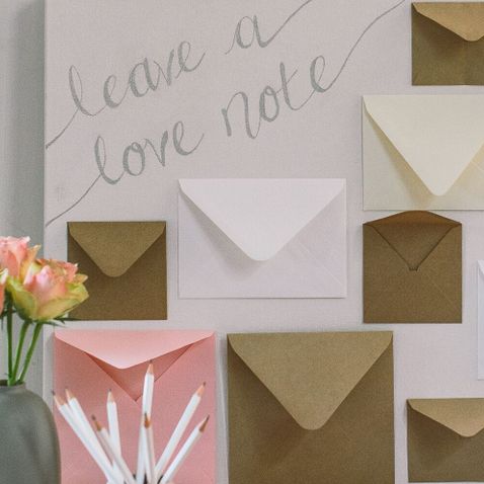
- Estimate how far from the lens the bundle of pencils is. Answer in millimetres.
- ~974 mm.
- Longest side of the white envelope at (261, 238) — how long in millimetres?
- ~163 mm.
